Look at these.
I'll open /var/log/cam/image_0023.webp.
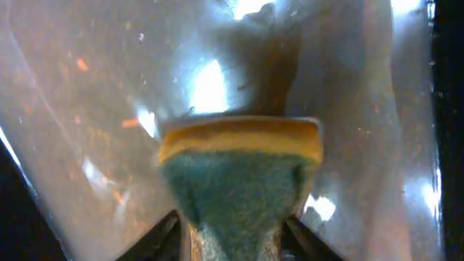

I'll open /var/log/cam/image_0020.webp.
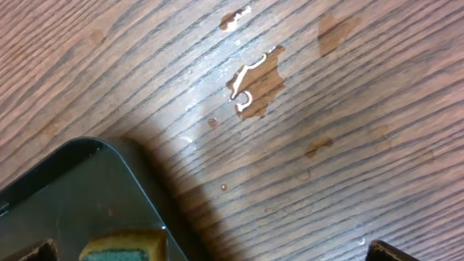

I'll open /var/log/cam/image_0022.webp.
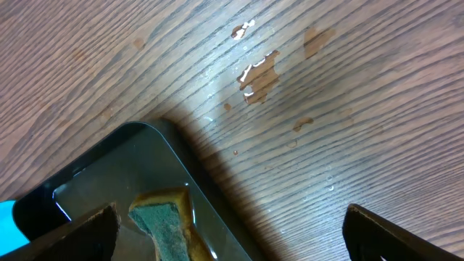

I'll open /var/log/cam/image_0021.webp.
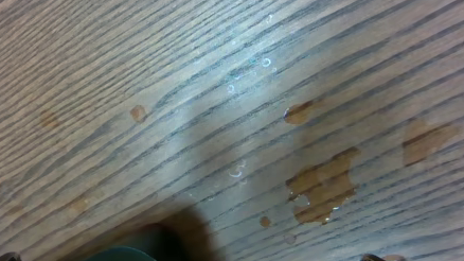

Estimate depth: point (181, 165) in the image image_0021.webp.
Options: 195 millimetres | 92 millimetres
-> 195 millimetres
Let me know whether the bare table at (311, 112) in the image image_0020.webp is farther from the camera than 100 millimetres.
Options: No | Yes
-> Yes
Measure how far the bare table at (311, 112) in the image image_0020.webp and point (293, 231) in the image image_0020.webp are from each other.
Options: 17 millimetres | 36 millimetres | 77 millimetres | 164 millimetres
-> 77 millimetres
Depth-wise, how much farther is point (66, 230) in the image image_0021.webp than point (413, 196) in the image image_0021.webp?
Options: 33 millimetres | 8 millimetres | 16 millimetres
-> 33 millimetres
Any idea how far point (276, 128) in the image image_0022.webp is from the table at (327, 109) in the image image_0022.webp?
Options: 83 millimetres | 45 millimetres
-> 45 millimetres
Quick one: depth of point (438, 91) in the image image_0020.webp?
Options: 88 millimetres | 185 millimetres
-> 185 millimetres
